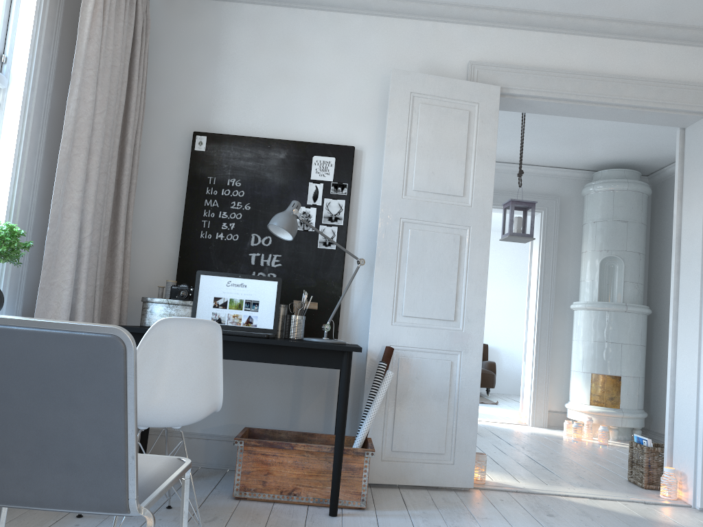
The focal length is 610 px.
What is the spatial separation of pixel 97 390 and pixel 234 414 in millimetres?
2410

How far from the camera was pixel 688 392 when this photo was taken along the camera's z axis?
11.9 ft

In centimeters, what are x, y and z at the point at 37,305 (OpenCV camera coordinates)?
(-134, 13, 259)

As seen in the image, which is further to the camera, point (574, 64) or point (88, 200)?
point (574, 64)

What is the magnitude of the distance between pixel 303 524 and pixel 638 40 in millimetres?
3370

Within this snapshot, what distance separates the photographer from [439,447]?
337cm

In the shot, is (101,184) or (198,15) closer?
(101,184)

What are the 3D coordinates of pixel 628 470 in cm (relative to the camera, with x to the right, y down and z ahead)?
(186, 131, 408)

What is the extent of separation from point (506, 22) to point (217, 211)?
2079 mm

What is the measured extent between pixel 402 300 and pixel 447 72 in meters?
1.43

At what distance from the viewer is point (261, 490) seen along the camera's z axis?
2.85 metres

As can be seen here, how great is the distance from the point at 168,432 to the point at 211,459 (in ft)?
0.94

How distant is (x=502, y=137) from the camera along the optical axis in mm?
5863

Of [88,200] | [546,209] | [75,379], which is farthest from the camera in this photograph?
[546,209]

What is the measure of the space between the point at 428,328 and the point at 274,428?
1047mm

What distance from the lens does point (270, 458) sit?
2.86m

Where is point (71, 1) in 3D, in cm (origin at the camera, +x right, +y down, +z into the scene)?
(-141, -138, 307)

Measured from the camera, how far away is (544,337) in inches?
257

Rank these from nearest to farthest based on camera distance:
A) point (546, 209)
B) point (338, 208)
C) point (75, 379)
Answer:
point (75, 379)
point (338, 208)
point (546, 209)

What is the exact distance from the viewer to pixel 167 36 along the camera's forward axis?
3663 millimetres

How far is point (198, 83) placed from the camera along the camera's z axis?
364 cm

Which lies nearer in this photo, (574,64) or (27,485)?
(27,485)

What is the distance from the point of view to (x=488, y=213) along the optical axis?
3530mm
